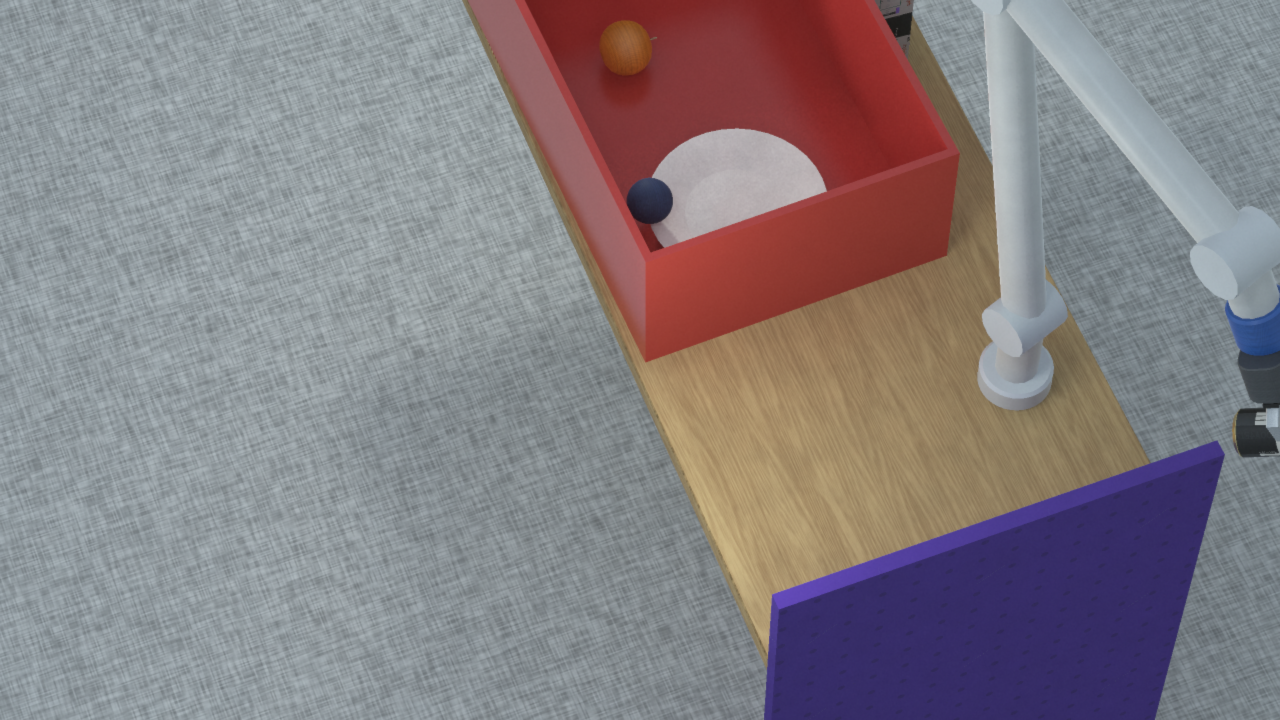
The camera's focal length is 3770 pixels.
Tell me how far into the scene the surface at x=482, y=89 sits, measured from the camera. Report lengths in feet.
It's 18.2 ft away.

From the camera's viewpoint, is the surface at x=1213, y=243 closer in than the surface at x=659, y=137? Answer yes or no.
Yes

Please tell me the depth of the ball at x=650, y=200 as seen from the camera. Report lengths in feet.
I'd estimate 15.0 ft.

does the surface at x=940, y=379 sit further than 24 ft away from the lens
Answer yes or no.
No

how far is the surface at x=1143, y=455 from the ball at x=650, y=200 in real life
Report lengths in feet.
Around 2.2 ft, point to point.

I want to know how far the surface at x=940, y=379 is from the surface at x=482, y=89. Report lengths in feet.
They're about 4.1 ft apart.

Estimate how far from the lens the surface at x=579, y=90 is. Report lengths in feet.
I'd estimate 15.5 ft.

